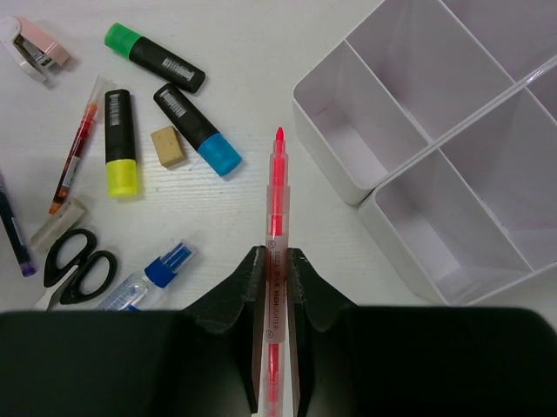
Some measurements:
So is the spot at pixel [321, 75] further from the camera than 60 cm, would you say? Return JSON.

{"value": false}

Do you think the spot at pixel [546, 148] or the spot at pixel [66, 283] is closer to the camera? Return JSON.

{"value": "spot at pixel [546, 148]"}

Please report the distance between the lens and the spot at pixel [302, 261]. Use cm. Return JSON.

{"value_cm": 12.3}

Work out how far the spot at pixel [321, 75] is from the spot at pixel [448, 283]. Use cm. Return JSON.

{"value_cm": 18.8}

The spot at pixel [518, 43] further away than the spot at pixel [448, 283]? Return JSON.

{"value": false}

